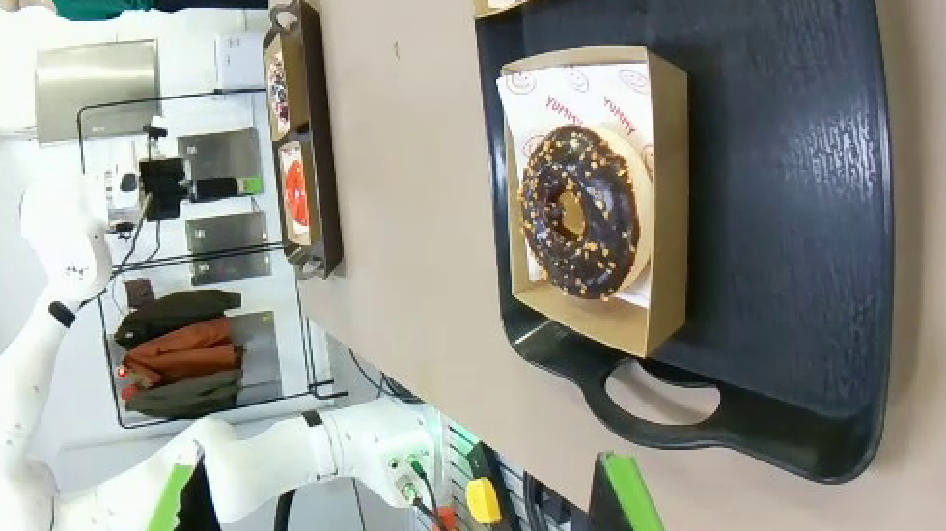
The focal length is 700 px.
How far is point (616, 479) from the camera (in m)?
0.116
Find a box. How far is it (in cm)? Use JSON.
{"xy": [630, 327], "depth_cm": 33.1}
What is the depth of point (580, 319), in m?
0.367
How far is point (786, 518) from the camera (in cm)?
27.8
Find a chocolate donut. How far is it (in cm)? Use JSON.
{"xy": [580, 178], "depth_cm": 34.4}
